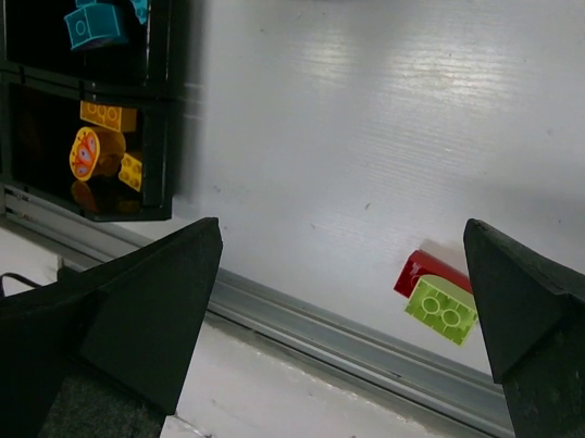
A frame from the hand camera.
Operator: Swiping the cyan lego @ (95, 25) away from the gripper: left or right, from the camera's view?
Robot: left
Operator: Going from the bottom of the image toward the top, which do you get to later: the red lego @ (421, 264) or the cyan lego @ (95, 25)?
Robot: the cyan lego
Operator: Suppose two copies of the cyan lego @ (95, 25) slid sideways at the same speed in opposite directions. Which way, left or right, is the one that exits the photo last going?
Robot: right
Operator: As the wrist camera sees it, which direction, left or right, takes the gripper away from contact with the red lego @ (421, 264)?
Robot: left
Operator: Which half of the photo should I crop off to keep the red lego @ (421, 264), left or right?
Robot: left
